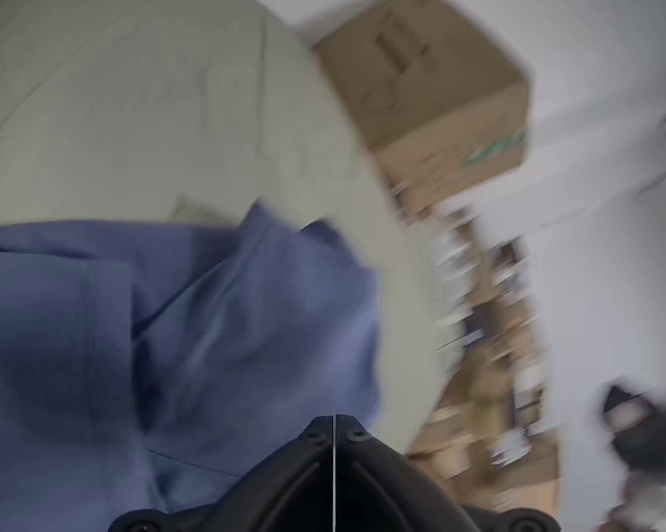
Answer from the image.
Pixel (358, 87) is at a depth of 0.73 meters.
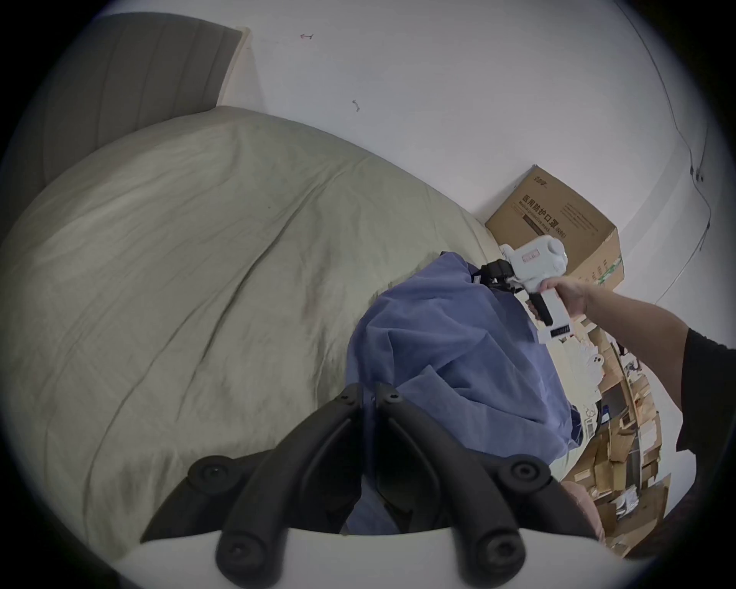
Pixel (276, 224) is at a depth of 0.24 meters.
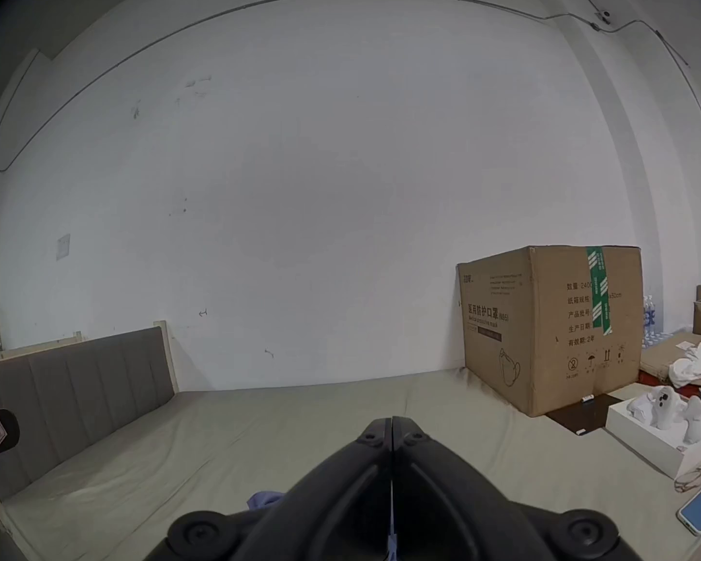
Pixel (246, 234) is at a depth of 1.28 meters.
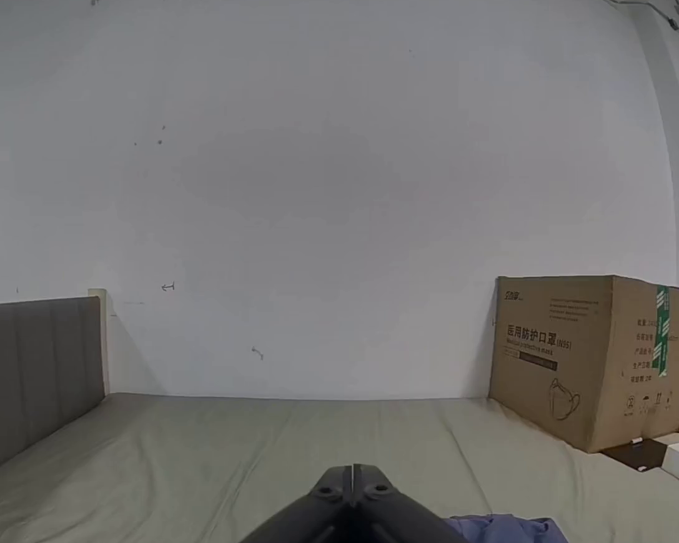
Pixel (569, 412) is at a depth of 0.85 meters.
